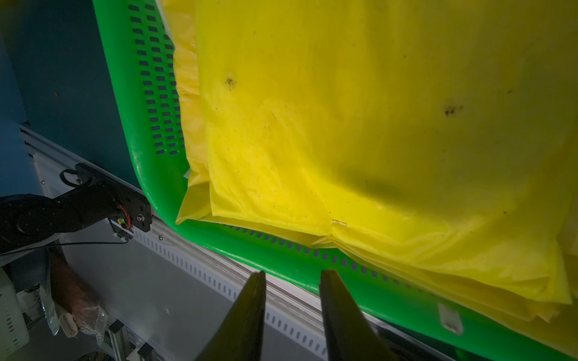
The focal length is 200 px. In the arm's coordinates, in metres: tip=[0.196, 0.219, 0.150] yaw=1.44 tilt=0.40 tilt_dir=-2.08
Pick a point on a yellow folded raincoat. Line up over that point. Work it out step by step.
Yellow folded raincoat: at (344, 124)
Where the gripper would land: (326, 222)
Error right in the picture: about 0.009 m
Error up in the picture: about 0.068 m
Picture right, in the arm's axes = (cos(yaw), sin(yaw)) = (cos(1.44), sin(1.44)) = (0.130, 0.991)
Picture up, in the arm's axes = (-sin(yaw), cos(yaw)) = (-0.991, 0.130)
Move = error right * picture right + error up * picture up = 0.009 * (0.130, 0.991) + 0.068 * (-0.991, 0.130) = (-0.066, 0.018) m
Goal = tip + move = (0.196, 0.219) + (-0.066, 0.018) = (0.130, 0.237) m
Length of the move = sqrt((-0.066)^2 + 0.018^2) = 0.068 m
Lined up before moving (within 0.02 m)? 0.068 >= 0.02, so no
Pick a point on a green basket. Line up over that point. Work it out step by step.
Green basket: at (141, 162)
Where the gripper would land: (326, 222)
Error right in the picture: about -0.168 m
Error up in the picture: about 0.030 m
Picture right, in the arm's axes = (cos(yaw), sin(yaw)) = (cos(1.44), sin(1.44)) = (0.130, 0.991)
Picture up, in the arm's axes = (-sin(yaw), cos(yaw)) = (-0.991, 0.130)
Move = error right * picture right + error up * picture up = -0.168 * (0.130, 0.991) + 0.030 * (-0.991, 0.130) = (-0.052, -0.163) m
Goal = tip + move = (0.196, 0.219) + (-0.052, -0.163) = (0.144, 0.056) m
Length of the move = sqrt((-0.052)^2 + (-0.163)^2) = 0.171 m
Lined up before moving (within 0.02 m)? 0.171 >= 0.02, so no
